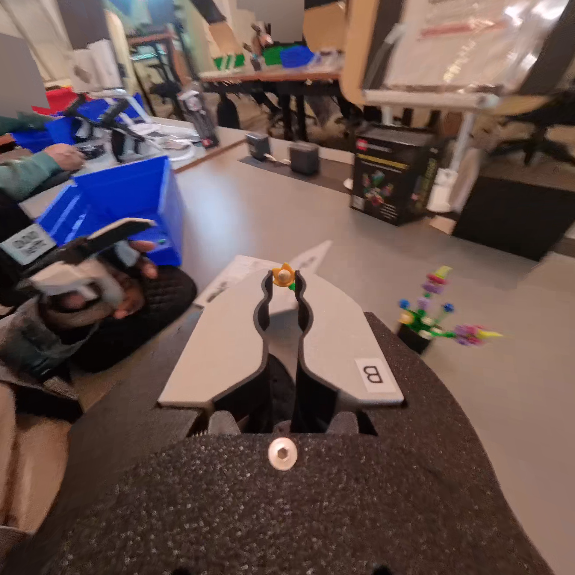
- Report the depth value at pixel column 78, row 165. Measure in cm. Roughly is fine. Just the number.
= 83
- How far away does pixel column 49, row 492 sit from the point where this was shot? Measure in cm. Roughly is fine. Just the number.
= 24
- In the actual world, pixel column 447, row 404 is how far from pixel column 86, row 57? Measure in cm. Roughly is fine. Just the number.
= 151
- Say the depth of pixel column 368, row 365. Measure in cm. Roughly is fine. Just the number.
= 7
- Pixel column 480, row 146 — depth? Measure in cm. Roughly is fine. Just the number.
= 203
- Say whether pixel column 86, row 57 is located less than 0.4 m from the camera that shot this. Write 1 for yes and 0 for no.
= 0
